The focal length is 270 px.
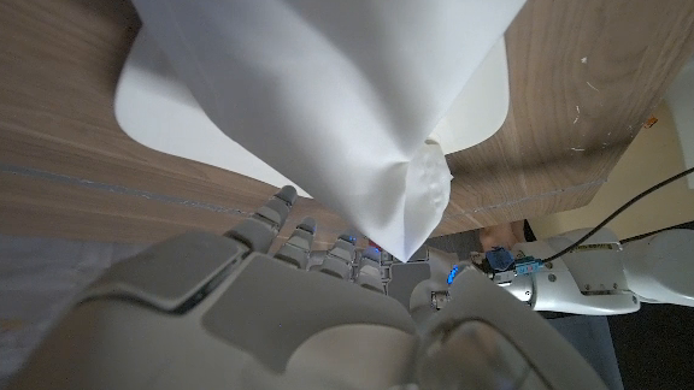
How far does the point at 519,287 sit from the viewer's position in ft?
1.008

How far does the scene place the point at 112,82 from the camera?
15.9 cm

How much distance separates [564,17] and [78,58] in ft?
0.884

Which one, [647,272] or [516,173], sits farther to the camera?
[516,173]

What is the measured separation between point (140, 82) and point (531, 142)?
0.351 m

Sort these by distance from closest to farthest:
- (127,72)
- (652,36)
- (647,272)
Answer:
1. (127,72)
2. (652,36)
3. (647,272)

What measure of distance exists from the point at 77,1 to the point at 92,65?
3.8cm

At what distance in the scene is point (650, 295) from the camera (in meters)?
0.279

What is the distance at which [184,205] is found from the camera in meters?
0.347

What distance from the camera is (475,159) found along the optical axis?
0.324 m

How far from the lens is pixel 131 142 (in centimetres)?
21.3

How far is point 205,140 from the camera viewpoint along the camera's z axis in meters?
0.201

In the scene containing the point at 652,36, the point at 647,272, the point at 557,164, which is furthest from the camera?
the point at 557,164

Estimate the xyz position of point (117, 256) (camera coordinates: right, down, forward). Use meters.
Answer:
(-0.409, 0.103, 0.469)

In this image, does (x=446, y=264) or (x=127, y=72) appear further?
(x=446, y=264)

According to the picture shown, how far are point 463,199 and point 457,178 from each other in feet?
0.359

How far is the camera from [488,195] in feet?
1.528

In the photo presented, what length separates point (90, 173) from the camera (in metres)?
0.251

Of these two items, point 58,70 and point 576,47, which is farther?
point 576,47

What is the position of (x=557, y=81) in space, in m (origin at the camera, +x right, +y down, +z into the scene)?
(0.163, -0.081, 0.213)

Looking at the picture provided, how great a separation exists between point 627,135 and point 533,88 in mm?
196

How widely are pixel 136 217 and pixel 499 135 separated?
0.465 metres

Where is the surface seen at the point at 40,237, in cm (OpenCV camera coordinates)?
(-46.8, 6.1, 40.3)
